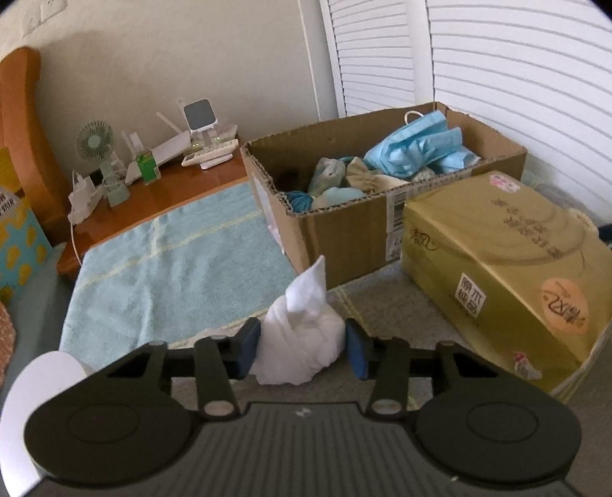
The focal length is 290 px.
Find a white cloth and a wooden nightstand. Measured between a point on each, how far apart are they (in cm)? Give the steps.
White cloth: pixel (302, 330), depth ≈ 13.4 cm
Wooden nightstand: pixel (181, 185), depth ≈ 52.8 cm
Offset across the image ≈ 30.3 cm
Depth offset = 52.8 − 13.4 = 39.4 cm
Total distance = √(offset across the image² + depth offset²) = √(30.3² + 39.4²) = 49.7 cm
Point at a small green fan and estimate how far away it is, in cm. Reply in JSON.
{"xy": [96, 138], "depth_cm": 46.7}
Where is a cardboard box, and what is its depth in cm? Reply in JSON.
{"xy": [358, 235], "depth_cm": 16.5}
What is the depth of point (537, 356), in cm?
8.5
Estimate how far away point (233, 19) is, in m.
0.577
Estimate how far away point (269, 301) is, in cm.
19.5
